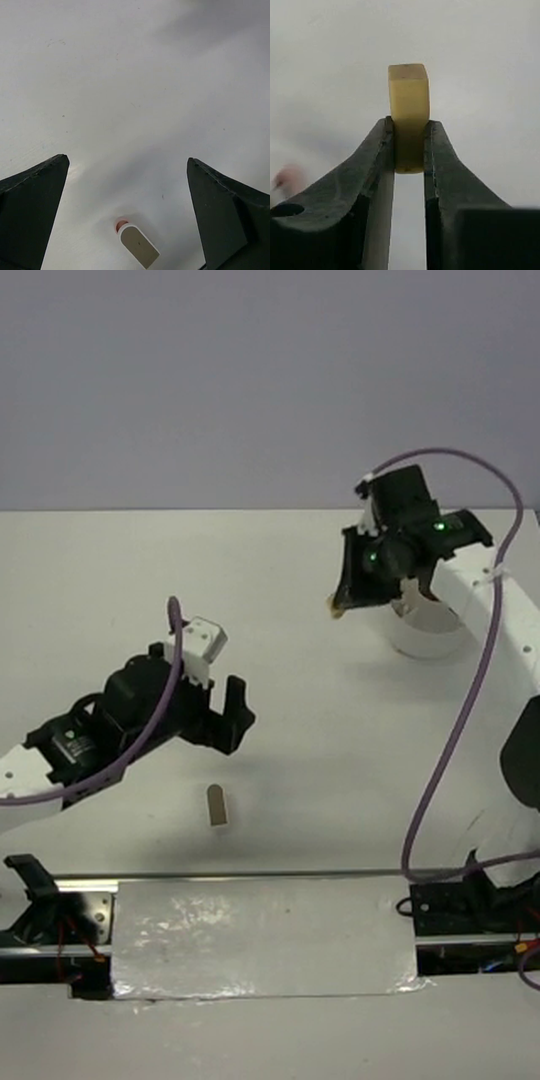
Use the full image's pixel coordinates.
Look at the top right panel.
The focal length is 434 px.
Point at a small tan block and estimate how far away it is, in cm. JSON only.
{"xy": [408, 99], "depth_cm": 14.1}
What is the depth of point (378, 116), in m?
0.38
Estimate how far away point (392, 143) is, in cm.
13.1
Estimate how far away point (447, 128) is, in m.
0.36
